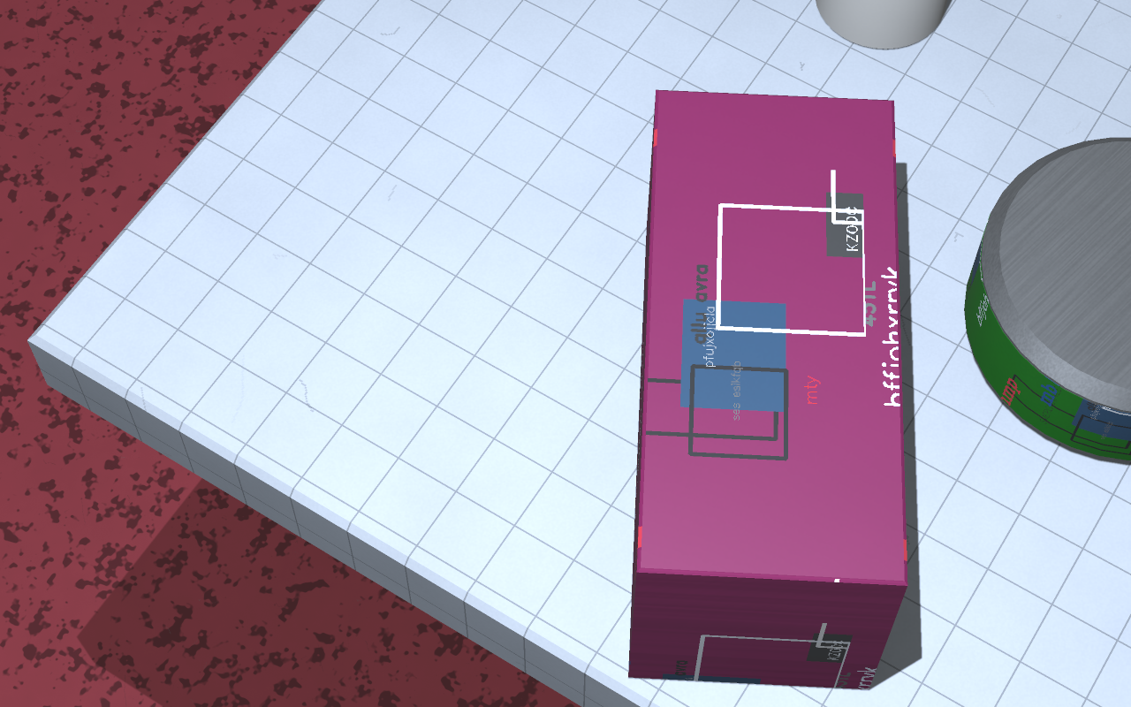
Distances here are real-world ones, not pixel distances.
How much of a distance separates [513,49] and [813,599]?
219 millimetres

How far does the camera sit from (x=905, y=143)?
0.607m

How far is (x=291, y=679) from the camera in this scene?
4.889 feet

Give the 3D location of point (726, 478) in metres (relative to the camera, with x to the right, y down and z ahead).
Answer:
(0.037, 0.029, 0.479)

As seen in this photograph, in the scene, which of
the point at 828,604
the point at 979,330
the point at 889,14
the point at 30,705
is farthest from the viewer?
the point at 30,705

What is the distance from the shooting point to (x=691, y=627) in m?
0.496

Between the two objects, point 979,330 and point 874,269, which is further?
point 979,330

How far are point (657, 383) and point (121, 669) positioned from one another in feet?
3.542

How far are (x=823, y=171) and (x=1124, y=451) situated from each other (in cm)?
11.2

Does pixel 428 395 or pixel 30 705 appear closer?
pixel 428 395

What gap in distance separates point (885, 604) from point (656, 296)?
0.091 metres

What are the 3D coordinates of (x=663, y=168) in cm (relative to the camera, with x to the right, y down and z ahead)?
(2.4, -4.6, 52.0)

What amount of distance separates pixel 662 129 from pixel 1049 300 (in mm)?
110

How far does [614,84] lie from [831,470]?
0.588ft

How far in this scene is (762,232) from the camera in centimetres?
51.1

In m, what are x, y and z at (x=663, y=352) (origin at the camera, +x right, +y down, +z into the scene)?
(0.023, 0.000, 0.495)

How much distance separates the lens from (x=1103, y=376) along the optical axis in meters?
0.531

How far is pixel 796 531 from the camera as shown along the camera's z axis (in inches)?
18.62

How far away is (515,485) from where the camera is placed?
554 millimetres

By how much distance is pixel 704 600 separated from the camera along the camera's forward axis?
1.579 ft

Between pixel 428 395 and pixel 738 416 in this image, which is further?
pixel 428 395

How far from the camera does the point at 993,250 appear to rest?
1.806 feet

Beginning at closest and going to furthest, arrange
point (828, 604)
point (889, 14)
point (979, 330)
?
1. point (828, 604)
2. point (979, 330)
3. point (889, 14)
